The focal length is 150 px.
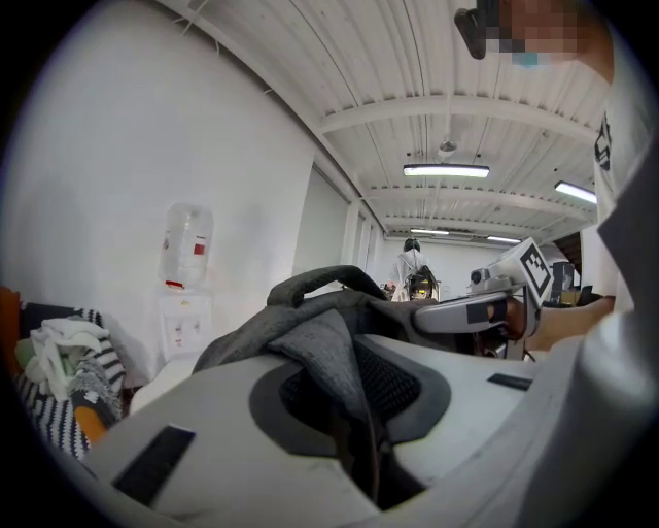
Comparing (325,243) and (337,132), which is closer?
(337,132)

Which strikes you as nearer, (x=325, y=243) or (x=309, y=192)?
(x=309, y=192)

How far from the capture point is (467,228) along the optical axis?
3.641 m

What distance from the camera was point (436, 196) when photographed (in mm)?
2574

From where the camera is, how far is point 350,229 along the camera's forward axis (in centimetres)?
336.9

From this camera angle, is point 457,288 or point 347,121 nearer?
point 347,121

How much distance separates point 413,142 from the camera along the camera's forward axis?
5.513 feet

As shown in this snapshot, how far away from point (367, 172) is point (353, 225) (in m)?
1.142

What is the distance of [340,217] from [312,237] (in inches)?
40.55

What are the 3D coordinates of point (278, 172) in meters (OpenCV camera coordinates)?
(-0.601, -0.883, 1.411)

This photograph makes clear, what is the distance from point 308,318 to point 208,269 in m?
1.249

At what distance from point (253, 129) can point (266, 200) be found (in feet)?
2.260

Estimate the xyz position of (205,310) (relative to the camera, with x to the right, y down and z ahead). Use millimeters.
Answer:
(-742, 291, 697)

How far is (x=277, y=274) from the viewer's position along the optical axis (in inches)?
61.22

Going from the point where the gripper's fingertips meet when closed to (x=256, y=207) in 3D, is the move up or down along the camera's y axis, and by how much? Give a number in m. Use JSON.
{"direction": "up", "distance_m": 0.514}

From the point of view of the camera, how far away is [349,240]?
335.3cm

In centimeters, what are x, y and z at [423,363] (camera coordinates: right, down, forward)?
(4.1, 5.0, 6.0)

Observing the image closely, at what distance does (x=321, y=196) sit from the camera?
2.417 meters

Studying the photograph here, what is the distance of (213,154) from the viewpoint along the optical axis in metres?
0.838

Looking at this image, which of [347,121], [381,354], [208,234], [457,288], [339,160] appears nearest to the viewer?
[381,354]

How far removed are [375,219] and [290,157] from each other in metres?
3.504

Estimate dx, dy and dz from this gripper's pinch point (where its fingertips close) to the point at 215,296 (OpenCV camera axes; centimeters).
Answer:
(-94.1, 23.2, 88.8)

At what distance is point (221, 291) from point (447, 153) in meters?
2.573

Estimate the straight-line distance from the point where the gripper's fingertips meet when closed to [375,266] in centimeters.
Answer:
495.8

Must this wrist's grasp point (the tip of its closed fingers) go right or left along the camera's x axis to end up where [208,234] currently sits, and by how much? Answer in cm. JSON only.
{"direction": "left", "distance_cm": 77.6}

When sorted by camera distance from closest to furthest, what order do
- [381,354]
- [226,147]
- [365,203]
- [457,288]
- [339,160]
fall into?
[381,354] < [226,147] < [339,160] < [365,203] < [457,288]

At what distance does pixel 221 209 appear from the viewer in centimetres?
99.0
